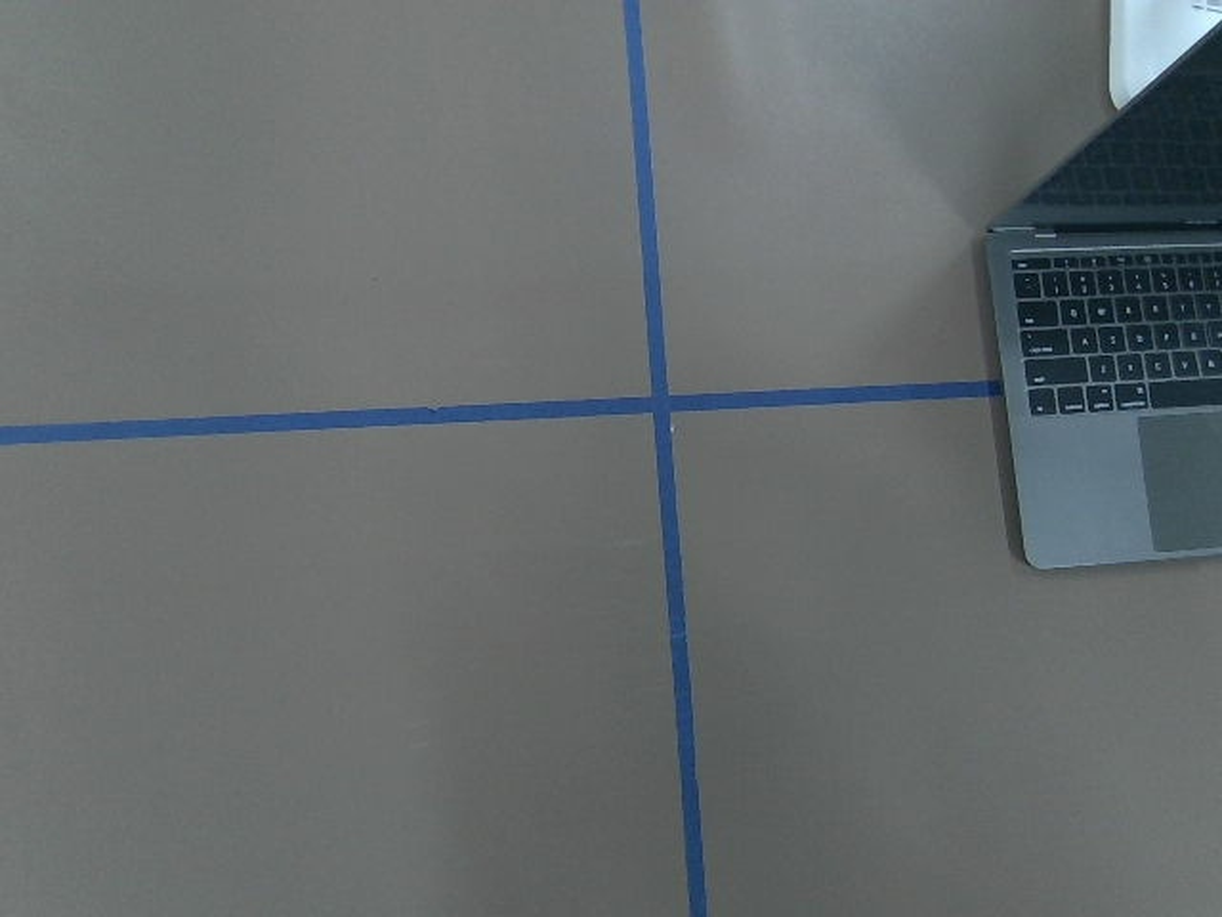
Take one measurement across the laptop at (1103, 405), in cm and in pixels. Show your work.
True size ≈ 25.4 cm
Opposite edges: (1103, 130), (1103, 562)
Size in pixels = 562 - 130 = 432 px
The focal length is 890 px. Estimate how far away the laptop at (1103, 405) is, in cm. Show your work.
Depth = focal length * true size / size in pixels = 890 * 25.4 / 432 = 52.3 cm
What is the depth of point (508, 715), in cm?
50.3
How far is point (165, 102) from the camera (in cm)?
52.0
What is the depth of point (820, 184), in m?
0.56
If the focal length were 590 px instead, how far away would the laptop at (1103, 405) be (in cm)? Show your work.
Depth = focal length * true size / size in pixels = 590 * 25.4 / 432 = 34.7 cm
